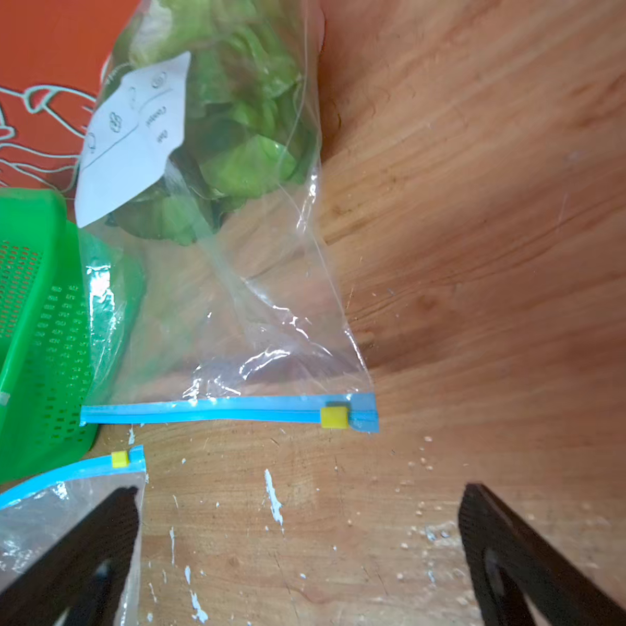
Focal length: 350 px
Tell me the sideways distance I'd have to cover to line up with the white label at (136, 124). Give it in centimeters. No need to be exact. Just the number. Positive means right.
-10
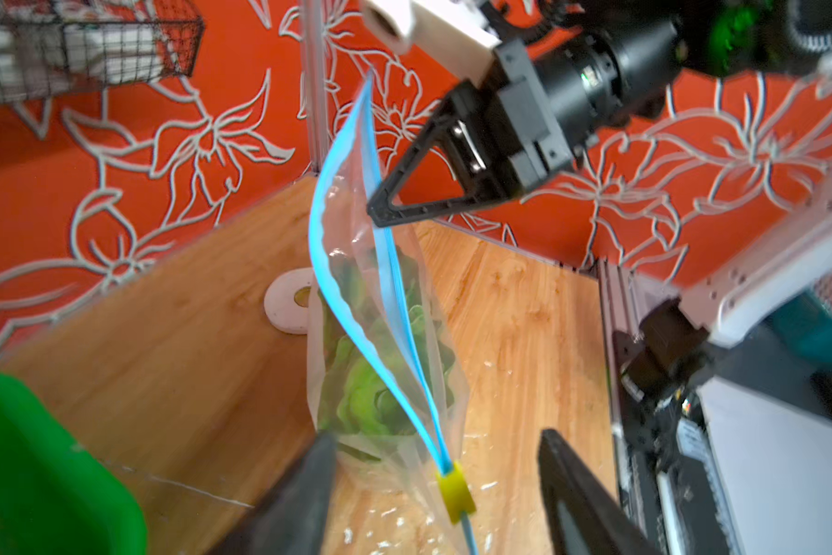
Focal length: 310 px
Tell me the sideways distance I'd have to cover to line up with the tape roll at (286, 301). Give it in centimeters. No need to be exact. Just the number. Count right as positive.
-23
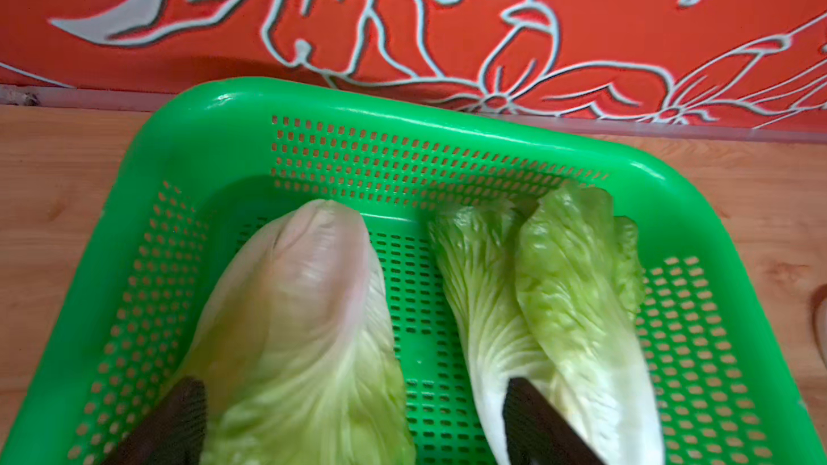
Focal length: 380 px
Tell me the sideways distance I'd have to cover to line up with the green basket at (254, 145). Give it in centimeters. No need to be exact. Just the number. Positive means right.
-7
